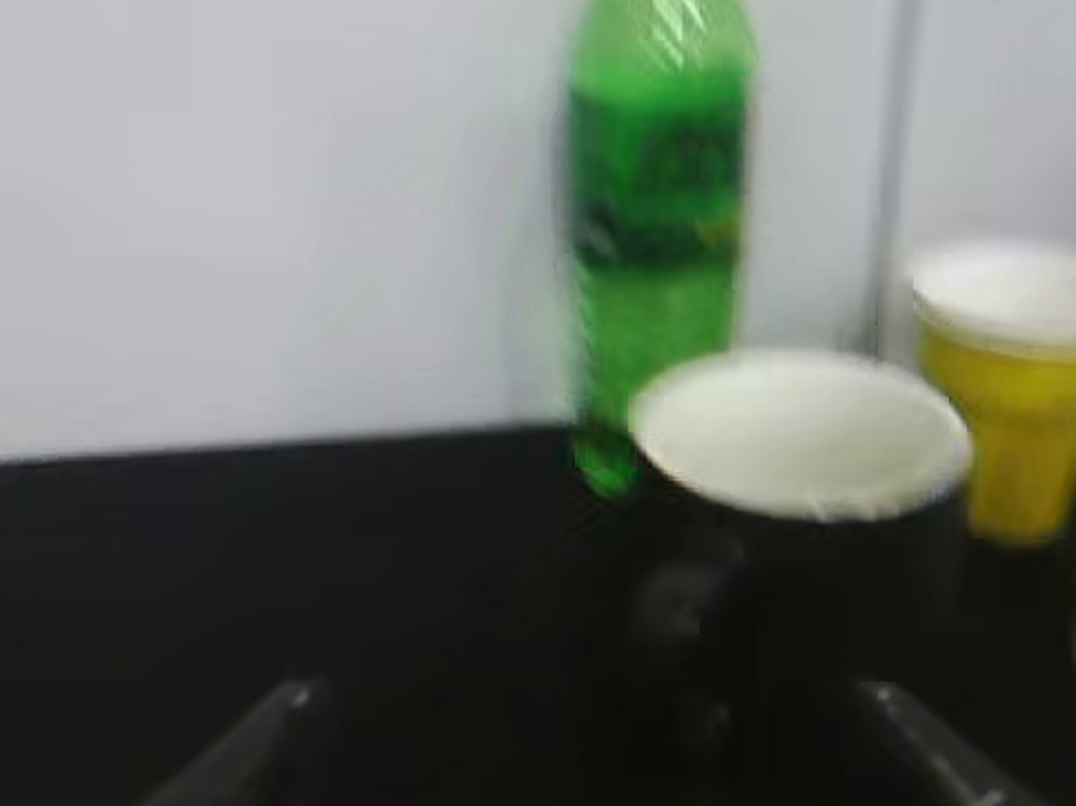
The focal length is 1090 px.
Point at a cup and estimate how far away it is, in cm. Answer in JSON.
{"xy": [1014, 335], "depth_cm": 32.7}
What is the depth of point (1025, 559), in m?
0.34
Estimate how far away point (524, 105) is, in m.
0.39
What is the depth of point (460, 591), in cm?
33.4
